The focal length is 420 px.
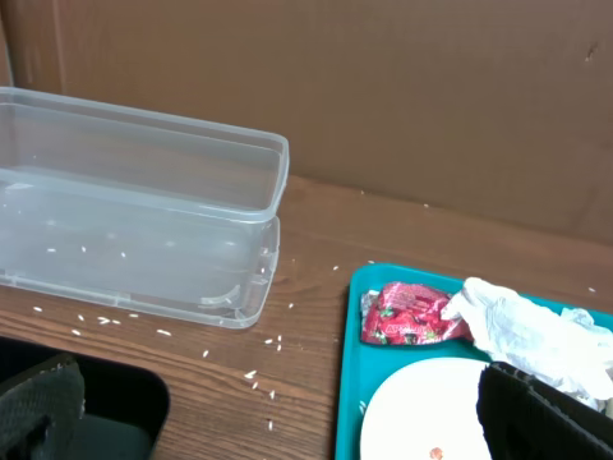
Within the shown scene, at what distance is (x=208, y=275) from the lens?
1.061 feet

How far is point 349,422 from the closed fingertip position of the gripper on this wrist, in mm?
200

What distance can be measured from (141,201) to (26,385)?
8.38 inches

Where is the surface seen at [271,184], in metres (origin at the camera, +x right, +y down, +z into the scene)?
(-0.036, -0.045, 0.413)

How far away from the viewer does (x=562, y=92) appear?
52.8cm

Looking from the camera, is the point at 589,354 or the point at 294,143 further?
the point at 294,143

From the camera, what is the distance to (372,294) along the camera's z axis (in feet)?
1.224

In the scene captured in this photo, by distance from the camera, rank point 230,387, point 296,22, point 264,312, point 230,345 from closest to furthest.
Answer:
point 230,387 < point 230,345 < point 264,312 < point 296,22

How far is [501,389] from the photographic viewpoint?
3.52 inches

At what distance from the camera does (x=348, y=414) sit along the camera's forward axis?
273 millimetres

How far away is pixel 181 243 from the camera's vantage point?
0.302 metres

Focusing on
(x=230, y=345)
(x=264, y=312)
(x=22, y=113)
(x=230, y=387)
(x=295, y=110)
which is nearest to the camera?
(x=230, y=387)

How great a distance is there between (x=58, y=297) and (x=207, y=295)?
12.0 cm

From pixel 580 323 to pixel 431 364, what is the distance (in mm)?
146

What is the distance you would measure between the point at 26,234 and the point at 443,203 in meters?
0.523

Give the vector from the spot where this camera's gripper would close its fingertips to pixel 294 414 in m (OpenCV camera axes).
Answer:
(-0.002, 0.089, 0.181)

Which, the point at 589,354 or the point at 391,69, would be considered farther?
the point at 391,69

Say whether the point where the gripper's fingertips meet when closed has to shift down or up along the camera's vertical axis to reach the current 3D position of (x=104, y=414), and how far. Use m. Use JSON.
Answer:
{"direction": "down", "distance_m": 0.078}

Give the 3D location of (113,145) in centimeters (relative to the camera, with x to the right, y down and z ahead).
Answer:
(-20.9, -9.2, 43.4)

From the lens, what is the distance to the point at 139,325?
1.031ft

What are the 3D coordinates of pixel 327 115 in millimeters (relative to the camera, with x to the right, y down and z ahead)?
(28, -158, 576)

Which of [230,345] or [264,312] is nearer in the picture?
[230,345]

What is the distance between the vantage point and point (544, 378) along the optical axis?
30.8 centimetres

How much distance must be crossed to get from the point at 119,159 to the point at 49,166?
3.56 inches

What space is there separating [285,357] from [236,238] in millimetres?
100

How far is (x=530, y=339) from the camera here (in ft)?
1.041

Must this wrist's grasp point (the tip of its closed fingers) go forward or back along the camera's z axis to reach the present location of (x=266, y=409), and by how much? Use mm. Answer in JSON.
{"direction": "forward", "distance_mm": 180}
